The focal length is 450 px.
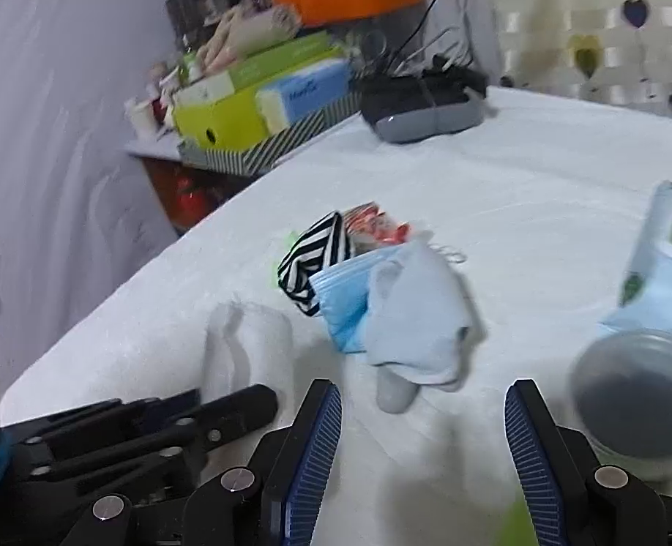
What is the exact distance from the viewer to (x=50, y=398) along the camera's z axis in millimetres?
340

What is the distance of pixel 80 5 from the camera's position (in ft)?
2.763

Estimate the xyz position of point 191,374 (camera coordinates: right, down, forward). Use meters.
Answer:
(-0.108, 0.072, 0.314)

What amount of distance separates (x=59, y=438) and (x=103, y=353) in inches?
8.95

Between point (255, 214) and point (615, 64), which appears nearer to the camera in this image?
point (255, 214)

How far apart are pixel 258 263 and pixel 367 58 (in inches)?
22.93

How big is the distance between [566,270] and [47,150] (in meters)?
1.157

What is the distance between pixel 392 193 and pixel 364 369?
0.687ft

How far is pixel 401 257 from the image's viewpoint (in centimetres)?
26.5

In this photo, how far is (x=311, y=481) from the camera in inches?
3.44

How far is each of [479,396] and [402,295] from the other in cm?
7.0

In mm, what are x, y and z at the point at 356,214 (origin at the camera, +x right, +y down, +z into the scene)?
(16, -46, 356)

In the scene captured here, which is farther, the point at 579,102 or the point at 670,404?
the point at 579,102

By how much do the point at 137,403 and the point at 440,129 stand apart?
43.4cm

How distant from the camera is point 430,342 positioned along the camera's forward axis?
0.225 metres

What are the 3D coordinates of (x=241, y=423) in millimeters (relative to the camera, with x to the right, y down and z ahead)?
(-41, 61, 178)

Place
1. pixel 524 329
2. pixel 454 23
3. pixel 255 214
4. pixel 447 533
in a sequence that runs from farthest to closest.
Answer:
pixel 454 23 → pixel 255 214 → pixel 524 329 → pixel 447 533

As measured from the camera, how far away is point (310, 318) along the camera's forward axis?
12.68 inches

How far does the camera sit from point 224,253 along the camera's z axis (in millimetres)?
430

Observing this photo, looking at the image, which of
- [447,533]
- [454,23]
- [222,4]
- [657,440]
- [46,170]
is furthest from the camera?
[222,4]

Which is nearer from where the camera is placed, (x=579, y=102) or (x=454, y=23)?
(x=579, y=102)

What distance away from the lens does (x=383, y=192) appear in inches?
17.08

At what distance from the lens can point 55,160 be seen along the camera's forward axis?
3.161 feet
